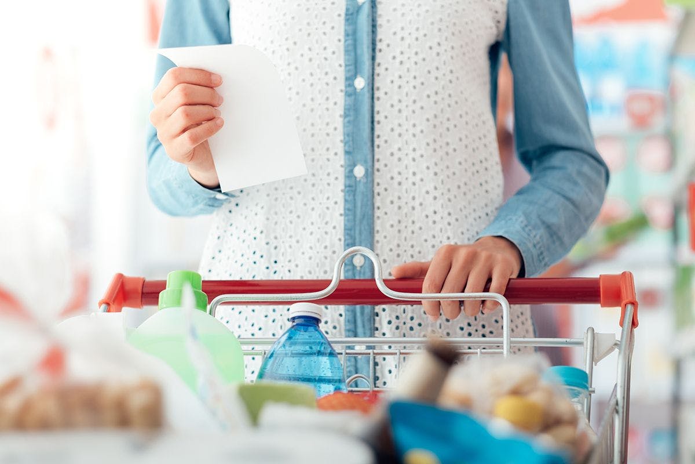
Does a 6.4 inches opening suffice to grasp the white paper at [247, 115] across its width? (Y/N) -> Y
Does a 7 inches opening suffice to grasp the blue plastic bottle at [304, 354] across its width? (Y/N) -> Y
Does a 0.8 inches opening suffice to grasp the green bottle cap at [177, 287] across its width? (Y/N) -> N
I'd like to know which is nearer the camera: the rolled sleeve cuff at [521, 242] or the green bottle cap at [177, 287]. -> the green bottle cap
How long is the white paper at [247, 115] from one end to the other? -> 14.1 centimetres
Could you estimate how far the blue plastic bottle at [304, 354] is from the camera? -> 109.2 centimetres
